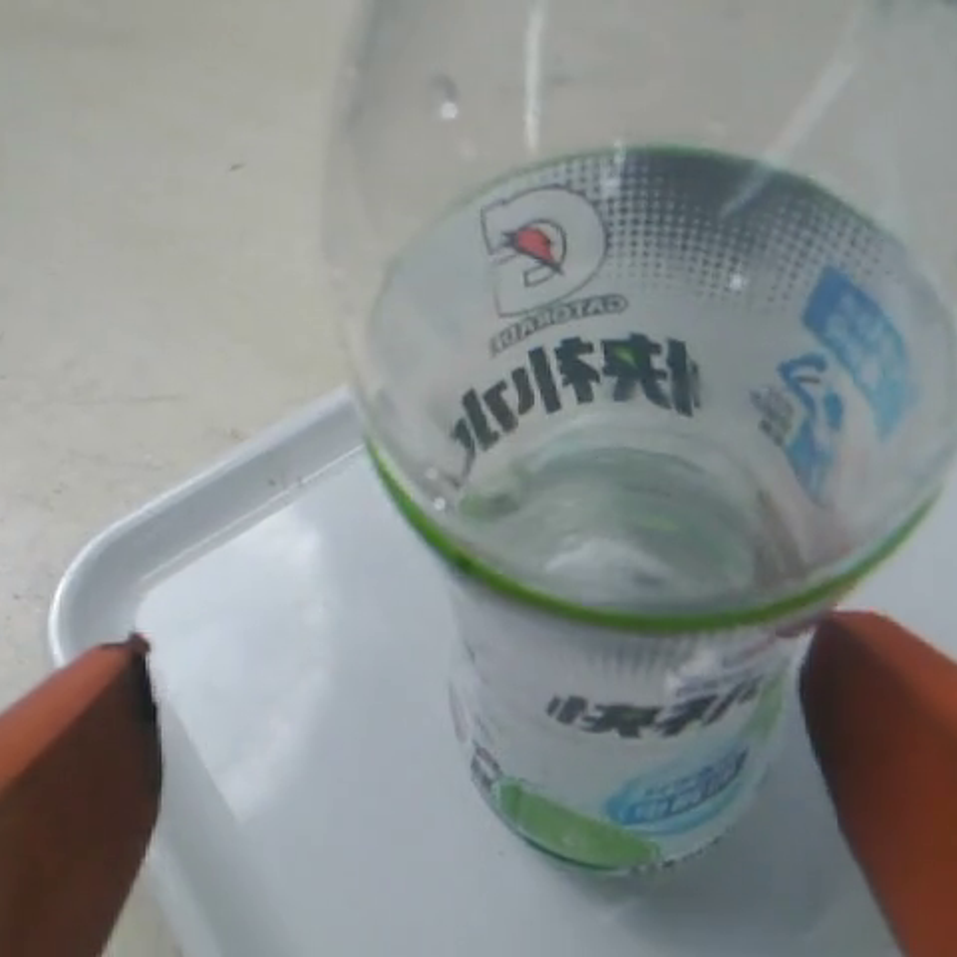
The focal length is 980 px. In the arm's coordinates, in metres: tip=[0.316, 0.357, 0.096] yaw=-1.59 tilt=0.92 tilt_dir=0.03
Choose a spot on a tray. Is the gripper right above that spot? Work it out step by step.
Tray: pixel (329, 832)
Spot straight below the gripper: (496, 713)
Error right in the image: about -0.040 m
Error up in the image: about 0.007 m, after correcting for the viewing angle (in raw pixels, the point is below the landing spot)
Image right, in the arm's axes = (cos(yaw), sin(yaw)) = (cos(-1.59), sin(-1.59)) = (-0.019, -1.000)
Image up, in the arm's axes = (-sin(yaw), cos(yaw)) = (1.000, -0.019)
Move = error right * image right + error up * image up = -0.040 * (-0.019, -1.000) + 0.007 * (1.000, -0.019) = (0.008, 0.040) m
Goal = tip + move = (0.316, 0.357) + (0.008, 0.040) = (0.324, 0.397) m
Length of the move = sqrt(0.008^2 + 0.040^2) = 0.041 m
Lined up (within 0.02 m)? 0.041 >= 0.02, so no
